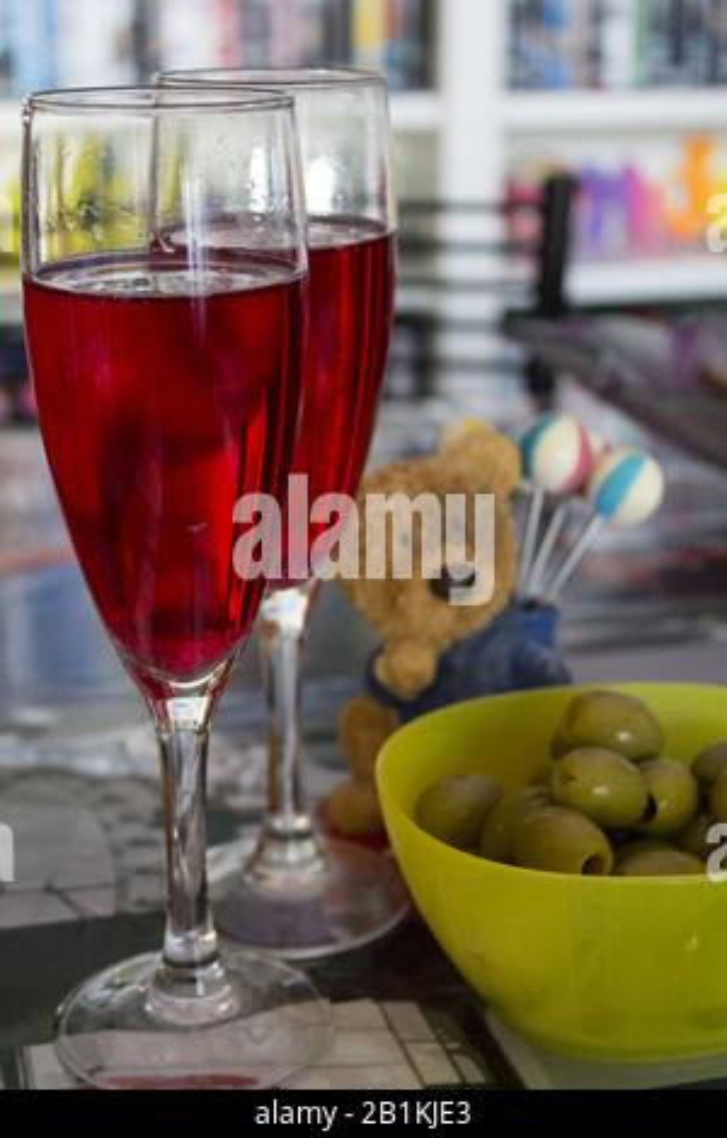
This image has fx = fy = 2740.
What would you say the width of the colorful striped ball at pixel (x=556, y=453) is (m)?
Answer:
0.020 meters
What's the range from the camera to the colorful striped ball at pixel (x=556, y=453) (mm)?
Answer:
691 millimeters
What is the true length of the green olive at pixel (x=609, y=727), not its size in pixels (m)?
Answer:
0.022 meters
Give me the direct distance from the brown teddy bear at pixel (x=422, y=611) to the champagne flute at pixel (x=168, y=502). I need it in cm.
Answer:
13.2 centimeters
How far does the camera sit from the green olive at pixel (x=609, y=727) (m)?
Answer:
0.591 meters
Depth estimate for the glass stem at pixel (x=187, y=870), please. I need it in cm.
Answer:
58.2 centimeters
